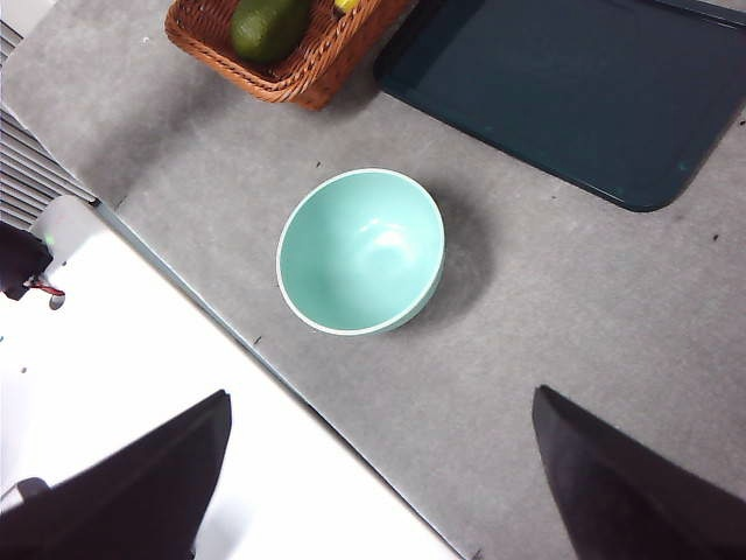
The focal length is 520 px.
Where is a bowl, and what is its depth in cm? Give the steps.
Position in the image: (360, 251)
Edge pixels: (360, 169), (360, 334)
Size in the image = 334 - 169 = 165 px
Physical size ≈ 11.7 cm
Depth = focal length × physical size / size in the image = 520 × 11.7 / 165 = 36.9 cm
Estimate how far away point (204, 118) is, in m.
0.52
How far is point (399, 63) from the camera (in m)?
0.46
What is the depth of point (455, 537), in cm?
32.9
